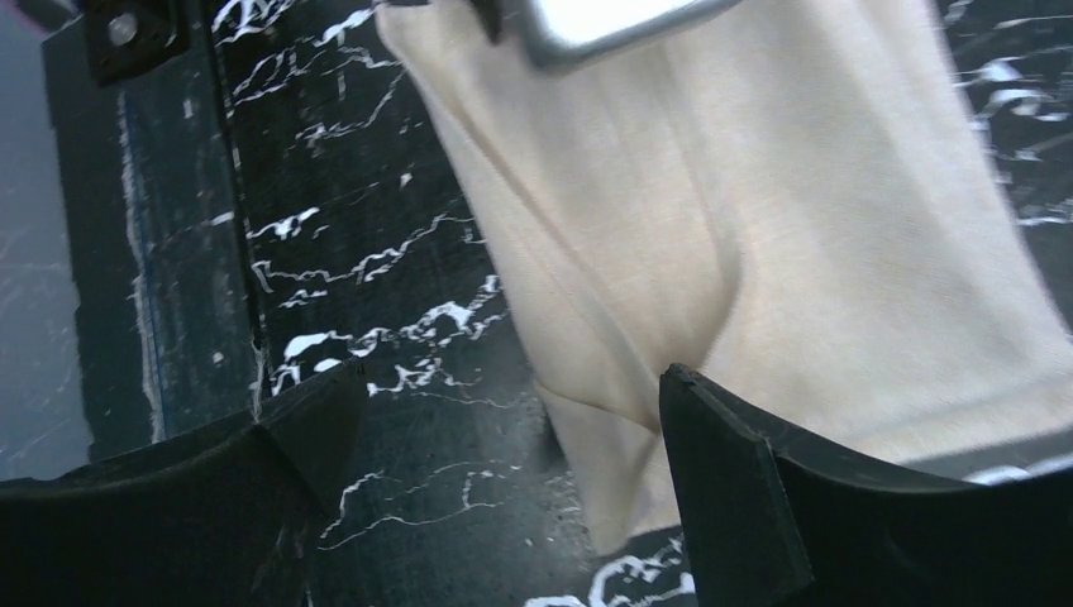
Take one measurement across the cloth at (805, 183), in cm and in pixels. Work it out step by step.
Physical span ≈ 19.0 cm
Opposite edges: (511, 305), (967, 117)
Span in pixels = √((967 − 511)² + (305 − 117)²) = 493 px
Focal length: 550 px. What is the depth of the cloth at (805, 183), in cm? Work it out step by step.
Depth = focal length × physical span / span in pixels = 550 × 19.0 / 493 = 21.2 cm
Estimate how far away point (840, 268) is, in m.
0.20
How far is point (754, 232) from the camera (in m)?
0.21
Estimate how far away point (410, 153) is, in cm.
27.1
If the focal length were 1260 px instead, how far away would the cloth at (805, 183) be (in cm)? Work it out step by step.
Depth = focal length × physical span / span in pixels = 1260 × 19.0 / 493 = 48.6 cm
